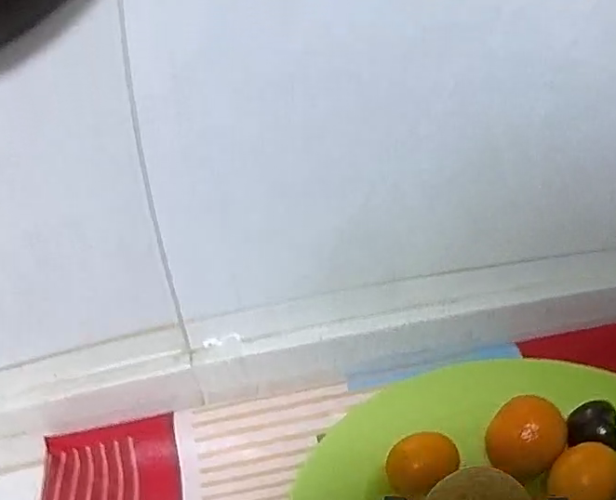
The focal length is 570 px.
The depth of the point at x=186, y=375 is 12.2 inches.
The depth of the point at x=174, y=481 is 10.9 inches.
The depth of the point at x=11, y=481 is 12.1 inches.
The depth of the point at x=488, y=375 is 11.6 inches.
The depth of the point at x=390, y=50 is 10.4 inches.
The depth of the point at x=387, y=155 is 11.4 inches.
